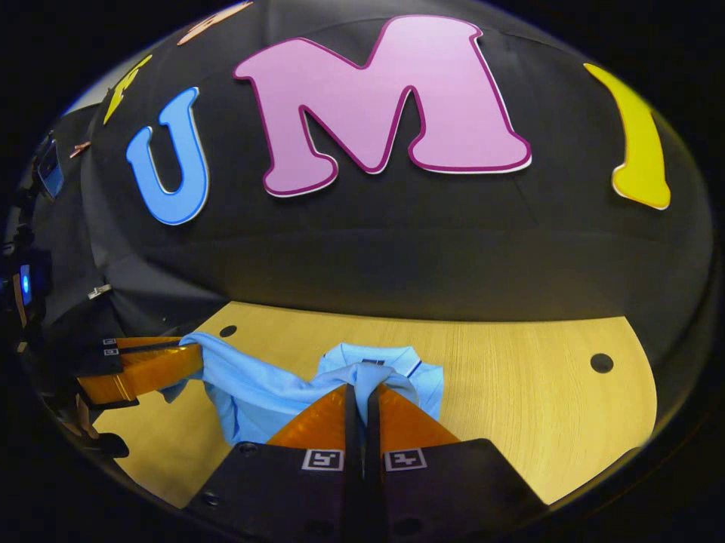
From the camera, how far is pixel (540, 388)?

It's roughly 0.252 m from the lens.

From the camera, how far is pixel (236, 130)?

It's roughly 0.269 m from the lens.

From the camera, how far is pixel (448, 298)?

It's roughly 0.409 m from the lens.

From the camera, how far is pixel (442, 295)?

It's roughly 0.407 m from the lens.

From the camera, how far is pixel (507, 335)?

It's roughly 0.380 m from the lens.

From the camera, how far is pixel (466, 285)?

It's roughly 0.375 m from the lens.

